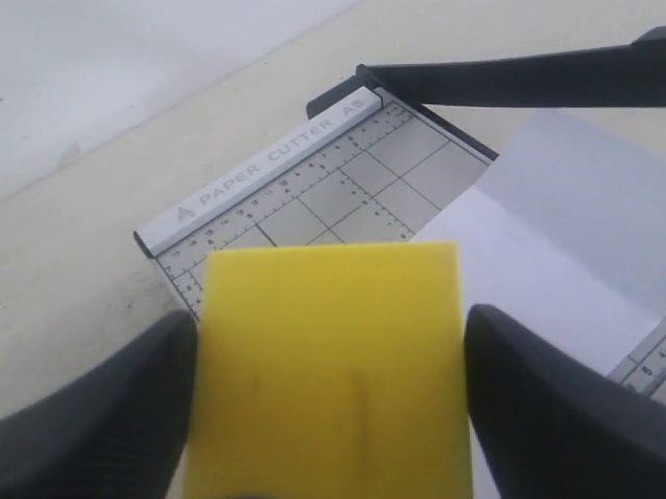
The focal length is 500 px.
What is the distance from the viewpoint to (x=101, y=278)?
314mm

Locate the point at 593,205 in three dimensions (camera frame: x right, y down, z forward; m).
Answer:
(0.124, -0.021, 0.245)

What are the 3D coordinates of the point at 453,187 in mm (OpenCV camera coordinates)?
(65, -34, 271)

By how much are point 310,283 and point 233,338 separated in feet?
0.071

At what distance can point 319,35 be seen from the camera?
0.428 meters

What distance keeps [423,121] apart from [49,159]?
271 mm

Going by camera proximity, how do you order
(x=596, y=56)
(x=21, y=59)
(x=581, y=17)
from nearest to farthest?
(x=596, y=56) < (x=21, y=59) < (x=581, y=17)

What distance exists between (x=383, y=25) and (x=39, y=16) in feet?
0.843

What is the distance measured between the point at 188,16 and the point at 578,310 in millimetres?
319

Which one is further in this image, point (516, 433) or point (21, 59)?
point (21, 59)

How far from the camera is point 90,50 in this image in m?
0.338

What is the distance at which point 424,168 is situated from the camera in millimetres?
281

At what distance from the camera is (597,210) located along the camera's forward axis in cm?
24.4

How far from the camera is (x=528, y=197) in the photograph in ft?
0.842

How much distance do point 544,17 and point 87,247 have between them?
38.3 centimetres

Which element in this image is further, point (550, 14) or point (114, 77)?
point (550, 14)

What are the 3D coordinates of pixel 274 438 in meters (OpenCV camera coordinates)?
(-0.007, 0.023, 0.064)

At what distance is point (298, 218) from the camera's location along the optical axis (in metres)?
0.273

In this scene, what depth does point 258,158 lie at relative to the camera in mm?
291

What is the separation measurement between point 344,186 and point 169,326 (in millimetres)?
184

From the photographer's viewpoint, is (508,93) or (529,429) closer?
(529,429)

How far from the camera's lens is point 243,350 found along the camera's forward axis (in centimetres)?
11.5

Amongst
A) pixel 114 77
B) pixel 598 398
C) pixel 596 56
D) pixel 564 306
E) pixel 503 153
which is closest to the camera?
pixel 598 398
